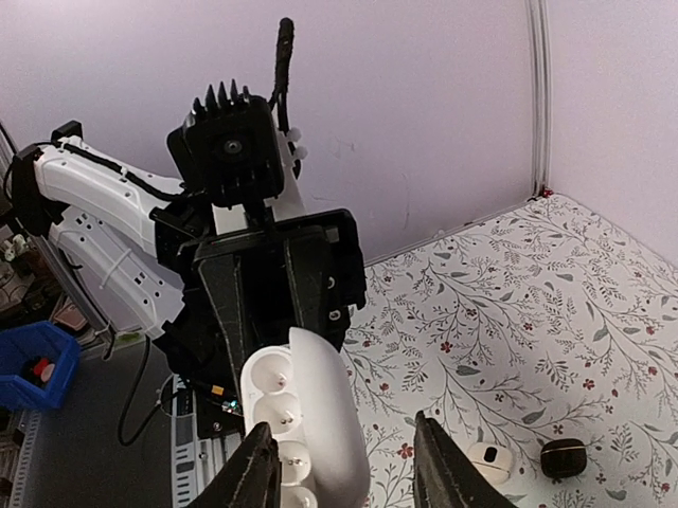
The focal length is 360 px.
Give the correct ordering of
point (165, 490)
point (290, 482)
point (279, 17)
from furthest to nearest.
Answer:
1. point (279, 17)
2. point (165, 490)
3. point (290, 482)

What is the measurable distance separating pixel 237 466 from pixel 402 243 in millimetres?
706

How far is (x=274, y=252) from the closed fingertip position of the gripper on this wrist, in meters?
0.10

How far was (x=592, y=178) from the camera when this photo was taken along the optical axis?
61.3 cm

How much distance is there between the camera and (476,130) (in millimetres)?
670

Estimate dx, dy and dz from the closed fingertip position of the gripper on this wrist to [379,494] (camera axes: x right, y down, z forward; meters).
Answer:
(0.042, 0.213, 0.239)

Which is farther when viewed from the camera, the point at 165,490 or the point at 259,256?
the point at 165,490

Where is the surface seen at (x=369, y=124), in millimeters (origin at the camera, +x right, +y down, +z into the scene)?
(50, -223, 605)

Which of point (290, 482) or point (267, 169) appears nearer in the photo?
point (290, 482)

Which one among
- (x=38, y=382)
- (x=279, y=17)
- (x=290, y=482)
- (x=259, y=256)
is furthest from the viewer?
(x=38, y=382)

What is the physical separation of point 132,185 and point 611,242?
2.476 feet

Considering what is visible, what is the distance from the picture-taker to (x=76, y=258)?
14.05 inches

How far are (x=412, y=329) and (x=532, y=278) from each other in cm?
22.2

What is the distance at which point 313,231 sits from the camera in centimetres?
17.9

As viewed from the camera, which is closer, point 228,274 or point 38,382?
point 228,274

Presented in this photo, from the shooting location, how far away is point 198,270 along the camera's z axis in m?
0.17

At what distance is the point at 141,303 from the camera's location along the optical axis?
1.259 feet

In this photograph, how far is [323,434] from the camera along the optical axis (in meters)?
0.09

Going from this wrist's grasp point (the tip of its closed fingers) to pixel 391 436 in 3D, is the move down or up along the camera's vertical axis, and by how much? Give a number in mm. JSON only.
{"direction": "down", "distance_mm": 168}

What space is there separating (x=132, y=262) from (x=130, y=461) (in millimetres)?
297

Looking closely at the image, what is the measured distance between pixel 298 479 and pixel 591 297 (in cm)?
55.8

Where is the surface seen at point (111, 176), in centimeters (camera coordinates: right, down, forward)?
(-22.1, -7.3, 29.7)

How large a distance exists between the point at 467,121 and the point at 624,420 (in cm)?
58.4

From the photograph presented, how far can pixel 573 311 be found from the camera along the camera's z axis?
0.46 meters

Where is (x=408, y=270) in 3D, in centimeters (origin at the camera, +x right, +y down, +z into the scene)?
(12.0, 3.2, 62.9)

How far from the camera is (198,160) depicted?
5.31 inches

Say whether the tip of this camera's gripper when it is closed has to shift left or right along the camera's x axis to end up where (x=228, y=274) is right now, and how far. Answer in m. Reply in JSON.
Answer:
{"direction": "left", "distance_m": 0.053}
